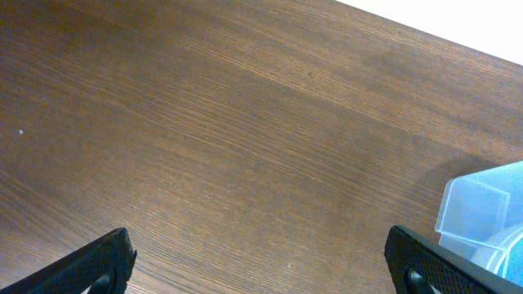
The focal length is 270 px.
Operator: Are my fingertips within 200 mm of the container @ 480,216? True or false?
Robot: false
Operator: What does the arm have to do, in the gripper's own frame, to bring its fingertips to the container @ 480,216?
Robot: right 253 mm; down 135 mm; forward 169 mm
